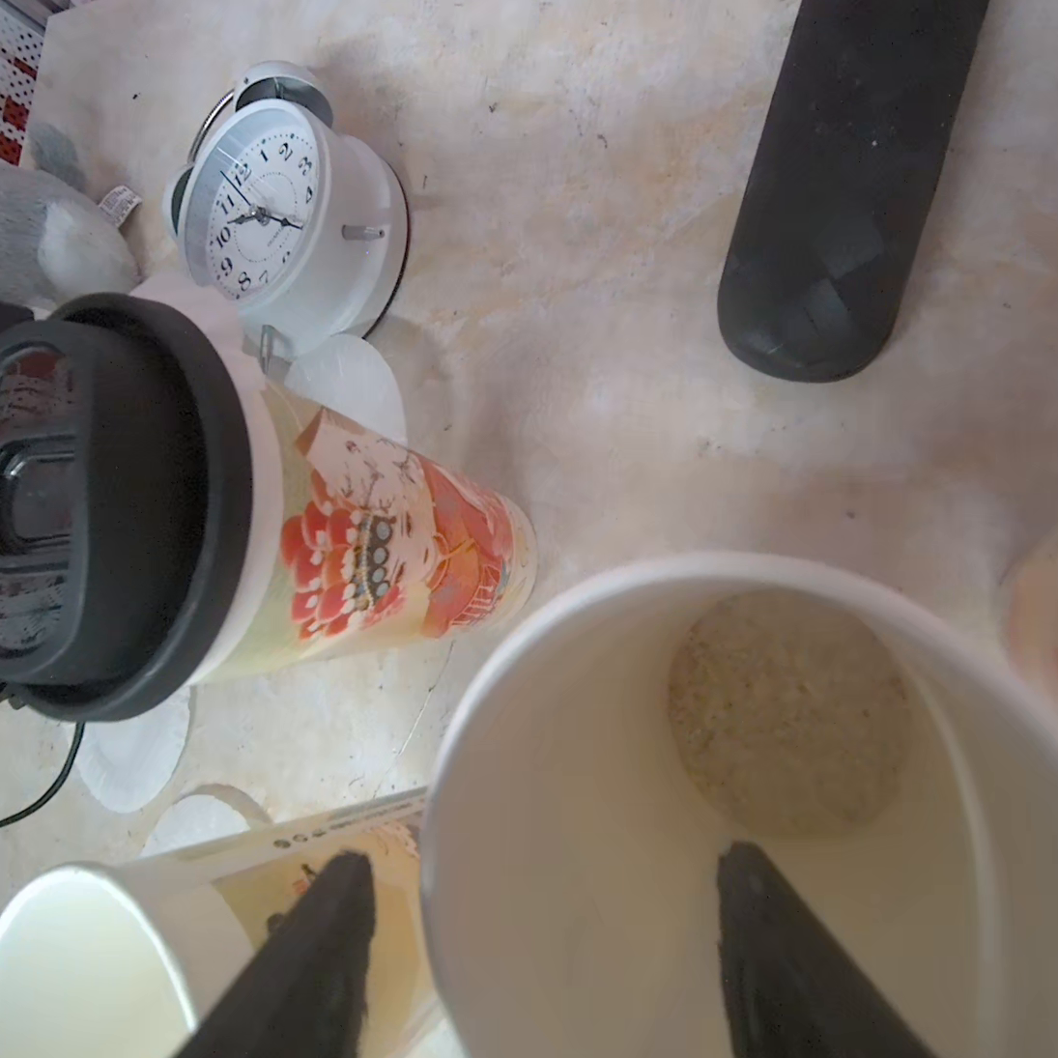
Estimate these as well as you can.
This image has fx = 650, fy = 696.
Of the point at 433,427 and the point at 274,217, the point at 433,427 is lower.
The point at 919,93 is 3 cm above the tabletop.
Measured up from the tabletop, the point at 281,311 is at 4 cm.
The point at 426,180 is 0 cm above the tabletop.
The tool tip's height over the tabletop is 17 cm.
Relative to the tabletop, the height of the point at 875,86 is 3 cm.
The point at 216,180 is 5 cm above the tabletop.
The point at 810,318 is 3 cm above the tabletop.
